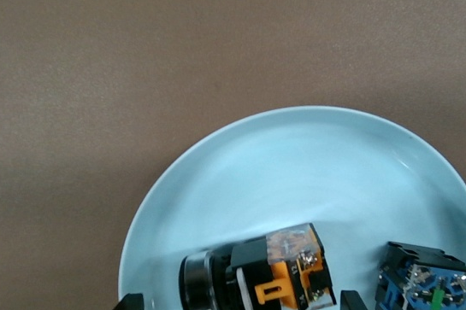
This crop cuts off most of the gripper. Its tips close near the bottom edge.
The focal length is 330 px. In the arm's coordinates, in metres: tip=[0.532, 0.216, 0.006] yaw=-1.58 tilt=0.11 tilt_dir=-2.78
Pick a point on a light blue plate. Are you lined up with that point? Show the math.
Light blue plate: pixel (331, 170)
Spot straight below the gripper: (244, 298)
Error right in the picture: about 0.046 m
Error up in the picture: about 0.060 m
Picture right, in the arm's axes = (cos(yaw), sin(yaw)) = (cos(-1.58), sin(-1.58)) = (-0.009, -1.000)
Picture up, in the arm's axes = (-sin(yaw), cos(yaw)) = (1.000, -0.009)
Move = error right * picture right + error up * picture up = 0.046 * (-0.009, -1.000) + 0.060 * (1.000, -0.009) = (0.060, -0.047) m
Goal = tip + move = (0.532, 0.216) + (0.060, -0.047) = (0.592, 0.169) m
Distance to move = sqrt(0.060^2 + (-0.047)^2) = 0.076 m
Lined up (within 0.02 m)? 0.076 >= 0.02, so no
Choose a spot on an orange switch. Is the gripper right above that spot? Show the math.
Orange switch: pixel (262, 277)
Spot straight below the gripper: (244, 298)
Error right in the picture: about 0.009 m
Error up in the picture: about 0.020 m
Picture right, in the arm's axes = (cos(yaw), sin(yaw)) = (cos(-1.58), sin(-1.58)) = (-0.009, -1.000)
Picture up, in the arm's axes = (-sin(yaw), cos(yaw)) = (1.000, -0.009)
Move = error right * picture right + error up * picture up = 0.009 * (-0.009, -1.000) + 0.020 * (1.000, -0.009) = (0.020, -0.009) m
Goal = tip + move = (0.532, 0.216) + (0.020, -0.009) = (0.552, 0.207) m
Distance to move = sqrt(0.020^2 + (-0.009)^2) = 0.022 m
Lined up (within 0.02 m)? 0.022 >= 0.02, so no
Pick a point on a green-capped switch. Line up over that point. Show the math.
Green-capped switch: pixel (427, 294)
Spot straight below the gripper: (244, 298)
Error right in the picture: about 0.088 m
Error up in the picture: about 0.005 m
Picture right, in the arm's axes = (cos(yaw), sin(yaw)) = (cos(-1.58), sin(-1.58)) = (-0.009, -1.000)
Picture up, in the arm's axes = (-sin(yaw), cos(yaw)) = (1.000, -0.009)
Move = error right * picture right + error up * picture up = 0.088 * (-0.009, -1.000) + 0.005 * (1.000, -0.009) = (0.004, -0.088) m
Goal = tip + move = (0.532, 0.216) + (0.004, -0.088) = (0.536, 0.128) m
Distance to move = sqrt(0.004^2 + (-0.088)^2) = 0.088 m
Lined up already (within 0.02 m)? 0.088 >= 0.02, so no
